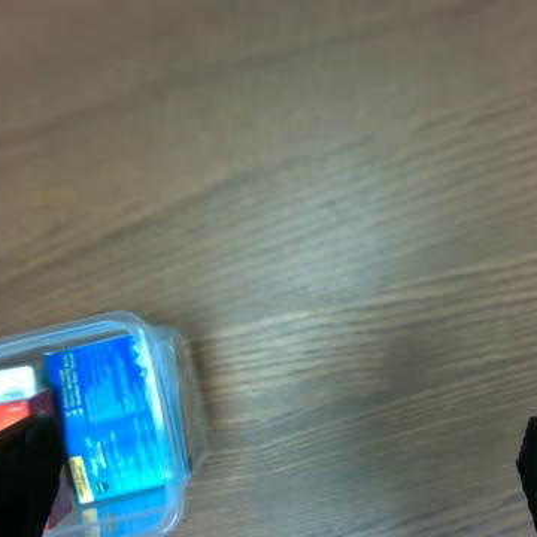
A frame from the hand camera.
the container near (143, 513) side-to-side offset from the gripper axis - left by 3.8 inches
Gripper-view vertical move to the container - down
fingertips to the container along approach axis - 6.2 inches
